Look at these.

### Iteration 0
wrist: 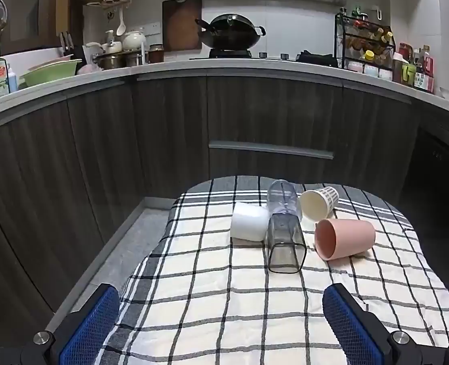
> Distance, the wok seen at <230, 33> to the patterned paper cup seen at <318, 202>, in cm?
98.8

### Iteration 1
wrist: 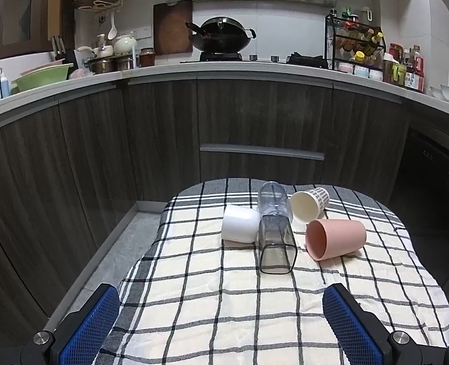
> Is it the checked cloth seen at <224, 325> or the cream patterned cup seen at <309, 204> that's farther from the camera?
cream patterned cup
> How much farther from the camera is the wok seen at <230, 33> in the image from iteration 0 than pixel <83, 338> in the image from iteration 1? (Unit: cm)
100.5
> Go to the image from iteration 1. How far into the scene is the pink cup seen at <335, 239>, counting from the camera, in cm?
38.7
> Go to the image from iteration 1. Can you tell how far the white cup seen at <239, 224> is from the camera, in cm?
43.4
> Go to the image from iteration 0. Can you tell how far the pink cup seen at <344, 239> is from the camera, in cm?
37.7
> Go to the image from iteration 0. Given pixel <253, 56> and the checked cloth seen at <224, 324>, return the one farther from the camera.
pixel <253, 56>
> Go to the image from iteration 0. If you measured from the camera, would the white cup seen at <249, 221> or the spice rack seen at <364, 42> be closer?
white cup
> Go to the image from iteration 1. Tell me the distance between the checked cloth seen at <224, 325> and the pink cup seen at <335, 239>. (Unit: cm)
23.4
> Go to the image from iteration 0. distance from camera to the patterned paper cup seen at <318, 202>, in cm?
49.3
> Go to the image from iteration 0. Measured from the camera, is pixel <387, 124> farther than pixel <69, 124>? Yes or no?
Yes.
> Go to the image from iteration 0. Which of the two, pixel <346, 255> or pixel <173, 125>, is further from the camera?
pixel <173, 125>
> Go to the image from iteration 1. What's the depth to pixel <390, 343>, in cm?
5.6
